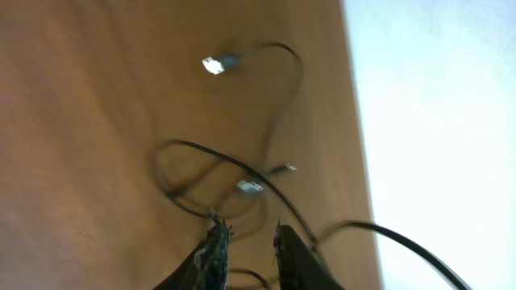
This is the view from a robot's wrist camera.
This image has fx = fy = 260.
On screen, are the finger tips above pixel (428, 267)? Yes.
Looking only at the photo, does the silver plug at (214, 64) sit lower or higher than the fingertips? The silver plug at (214, 64) is higher in the photo.
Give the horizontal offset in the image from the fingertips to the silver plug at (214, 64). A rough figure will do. Measured sideways from the fingers, the position of the silver plug at (214, 64) is 52 millimetres to the left.
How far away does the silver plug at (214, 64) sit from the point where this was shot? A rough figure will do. From the look of it, the silver plug at (214, 64) is 312 millimetres from the camera.
